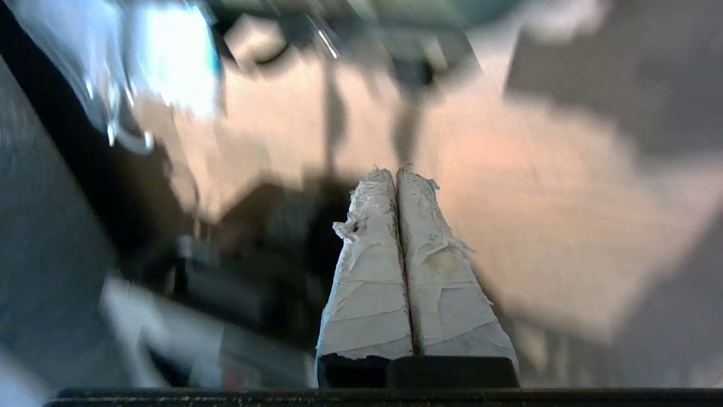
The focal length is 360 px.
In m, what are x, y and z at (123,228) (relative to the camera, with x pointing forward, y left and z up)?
(0.713, 0.466, -0.043)

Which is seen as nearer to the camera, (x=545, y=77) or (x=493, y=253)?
(x=545, y=77)

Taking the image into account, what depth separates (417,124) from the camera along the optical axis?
42.0 cm

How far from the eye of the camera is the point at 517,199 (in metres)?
0.422

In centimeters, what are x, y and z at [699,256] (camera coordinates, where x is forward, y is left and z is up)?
(37.5, -35.2, -5.1)

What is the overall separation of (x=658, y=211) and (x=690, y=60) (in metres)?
0.149

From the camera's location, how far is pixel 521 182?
0.409 metres

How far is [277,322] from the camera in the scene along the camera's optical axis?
1.071 feet

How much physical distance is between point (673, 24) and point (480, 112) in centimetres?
16.3

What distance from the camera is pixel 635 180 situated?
0.360 m

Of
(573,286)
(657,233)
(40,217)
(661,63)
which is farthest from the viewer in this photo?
(40,217)

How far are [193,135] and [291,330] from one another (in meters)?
0.406

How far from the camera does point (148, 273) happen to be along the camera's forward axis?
37.2cm

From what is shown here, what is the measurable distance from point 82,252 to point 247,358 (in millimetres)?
498

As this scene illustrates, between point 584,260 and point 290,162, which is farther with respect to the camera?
point 290,162

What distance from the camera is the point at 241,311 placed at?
0.334m

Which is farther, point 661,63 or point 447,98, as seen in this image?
point 447,98

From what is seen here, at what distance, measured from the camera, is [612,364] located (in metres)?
0.502

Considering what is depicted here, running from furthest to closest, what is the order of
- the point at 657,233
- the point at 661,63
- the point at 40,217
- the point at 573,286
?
the point at 40,217 → the point at 573,286 → the point at 657,233 → the point at 661,63

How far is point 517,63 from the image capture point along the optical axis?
34.4cm

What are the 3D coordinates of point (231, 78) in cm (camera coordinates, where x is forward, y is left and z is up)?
(49.0, 17.5, 17.2)

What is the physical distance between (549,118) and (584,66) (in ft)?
0.179

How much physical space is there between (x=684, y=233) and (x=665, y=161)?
8.7cm
